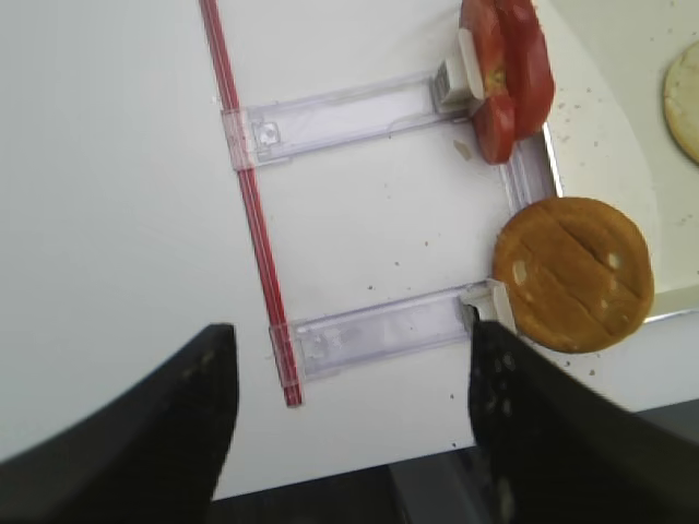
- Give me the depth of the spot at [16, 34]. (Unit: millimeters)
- 344 millimeters, roughly.
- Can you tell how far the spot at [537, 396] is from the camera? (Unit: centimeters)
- Approximately 8.4 centimeters.
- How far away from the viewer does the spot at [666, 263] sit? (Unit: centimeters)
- The camera is 33.7 centimeters from the spot at [666, 263].
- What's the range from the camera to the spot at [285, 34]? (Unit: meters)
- It's roughly 0.342 meters from the lens.
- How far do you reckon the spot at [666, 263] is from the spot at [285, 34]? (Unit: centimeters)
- Close to 28.0 centimeters.
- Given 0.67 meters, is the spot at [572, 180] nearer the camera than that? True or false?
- true
